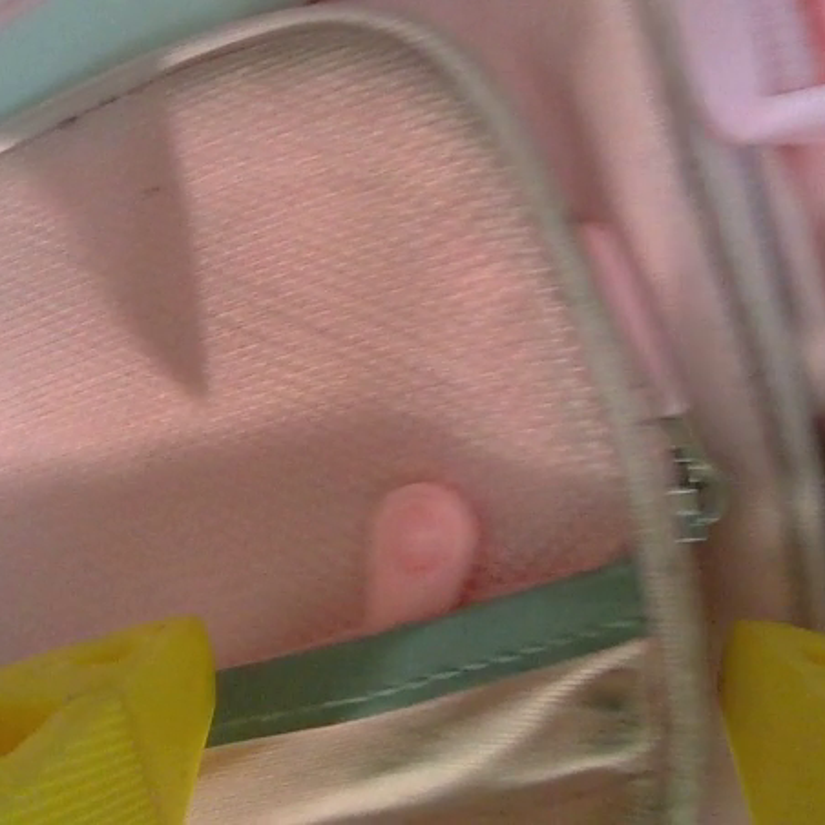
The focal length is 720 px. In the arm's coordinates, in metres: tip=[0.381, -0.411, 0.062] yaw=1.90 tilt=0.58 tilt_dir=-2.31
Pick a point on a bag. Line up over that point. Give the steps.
Bag: pixel (157, 345)
Where the gripper would land: (463, 653)
Gap right in the picture: about -0.049 m
Gap up in the picture: about 0.041 m
Picture right, in the arm's axes = (cos(yaw), sin(yaw)) = (cos(1.90), sin(1.90)) = (-0.323, 0.946)
Picture up, in the arm's axes = (-sin(yaw), cos(yaw)) = (-0.946, -0.323)
Move = gap right * picture right + gap up * picture up = -0.049 * (-0.323, 0.946) + 0.041 * (-0.946, -0.323) = (-0.023, -0.060) m
Target = tip + move = (0.381, -0.411) + (-0.023, -0.060) = (0.358, -0.471) m
Distance to move = sqrt((-0.023)^2 + (-0.060)^2) = 0.064 m
Lined up already (within 0.02 m)? 0.064 >= 0.02, so no
